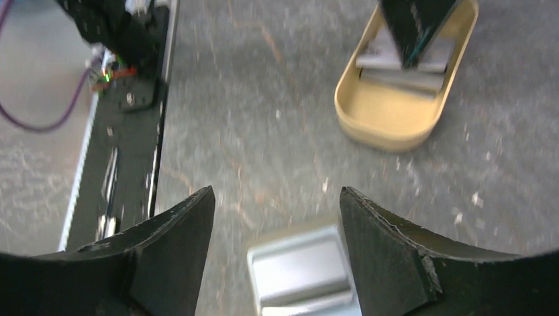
In camera coordinates, the spot at pixel (x=455, y=203) has a depth of 0.274 m.
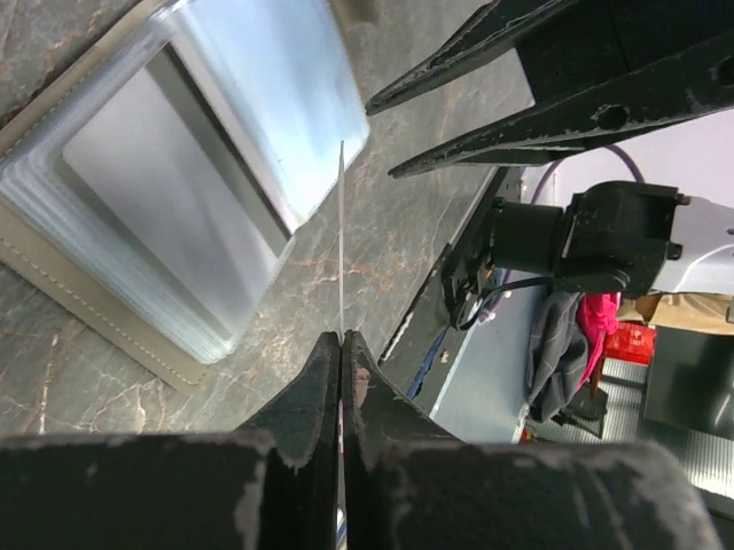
In camera coordinates, the spot at pixel (x=720, y=364) has a depth of 3.385 m.
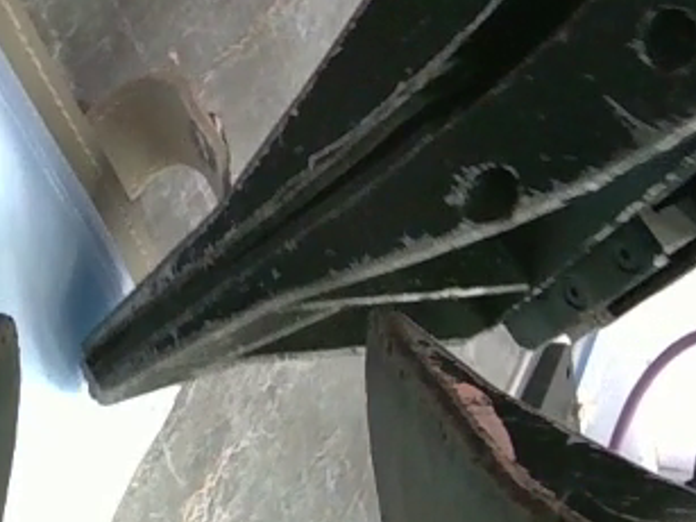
In camera coordinates, the spot at pixel (x=218, y=282) has a depth of 0.159 m.
